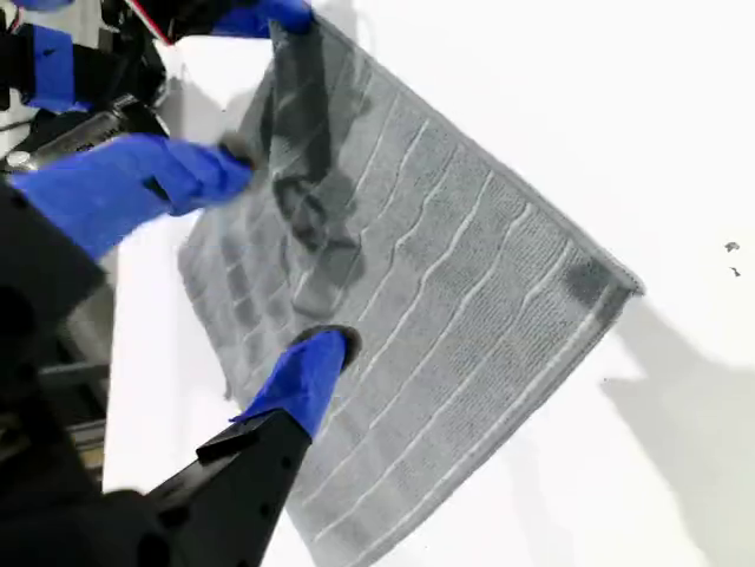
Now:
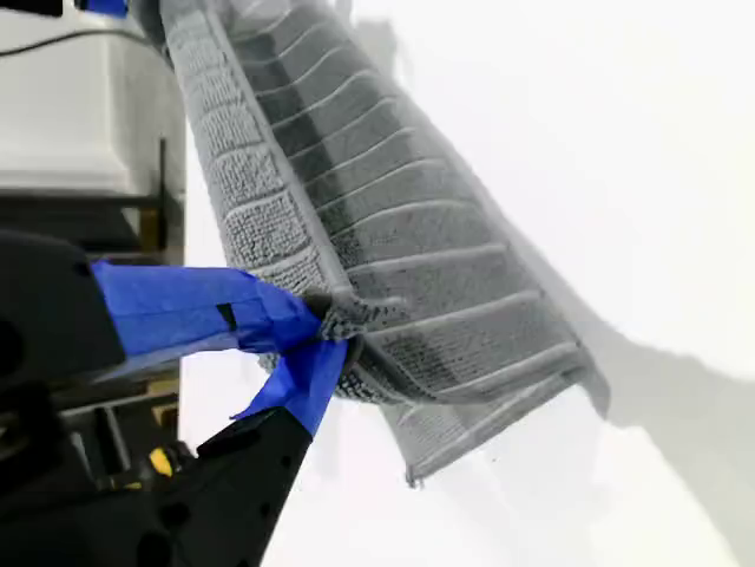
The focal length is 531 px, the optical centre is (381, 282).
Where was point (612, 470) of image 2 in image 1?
[515, 548]
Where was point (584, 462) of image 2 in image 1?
[493, 541]
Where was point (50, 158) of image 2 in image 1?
out of view
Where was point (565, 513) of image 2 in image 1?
out of view
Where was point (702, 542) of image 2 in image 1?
out of view
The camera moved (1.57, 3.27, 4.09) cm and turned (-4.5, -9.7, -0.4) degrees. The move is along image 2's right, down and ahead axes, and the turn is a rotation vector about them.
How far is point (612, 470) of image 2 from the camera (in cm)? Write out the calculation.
Match in image 1: (515, 548)
Lens distortion: small
Corrected for the turn = (515, 548) rotated by (4.5, 9.7, 0.4) degrees = (607, 513)
Disparity in y = 513 - 470 = 43 px
Pixels from centre = 513 - 282 = 231 px
Depth = (focal length * move down - pixels from centre * move ahead) / disparity = (531 * 3.27 - 231 * 4.09) / 43 = (1736.37 - 944.79) / 43 = 791.58 / 43 = 18.4 cm
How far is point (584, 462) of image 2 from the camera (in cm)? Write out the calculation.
Match in image 1: (493, 541)
Lens distortion: small
Corrected for the turn = (493, 541) rotated by (4.5, 9.7, 0.4) degrees = (584, 504)
Disparity in y = 504 - 462 = 42 px
Pixels from centre = 504 - 282 = 222 px
Depth = (focal length * move down - pixels from centre * move ahead) / disparity = (531 * 3.27 - 222 * 4.09) / 42 = (1736.37 - 907.98) / 42 = 828.39 / 42 = 19.7 cm
